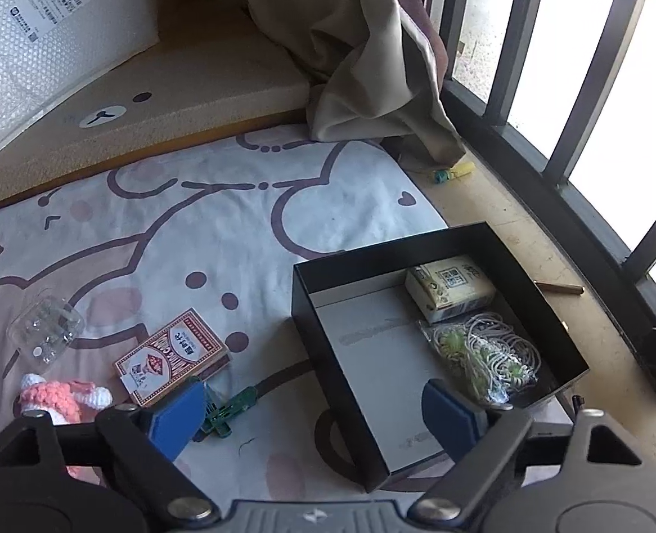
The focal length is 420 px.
Find the distance between the tan packet at column 450, row 288 and the camera.
Answer:
376 mm
What depth does the camera see the small green toy at column 226, row 412 at?
Answer:
297 mm
What's the depth to the spot at column 448, row 26?
Answer:
520 mm
From where this photo was taken, how far away is the bubble-wrap parcel at column 27, row 24?
Answer:
409 mm
What's the camera depth reading for the pink knitted toy at column 58, row 398?
Answer:
267 mm
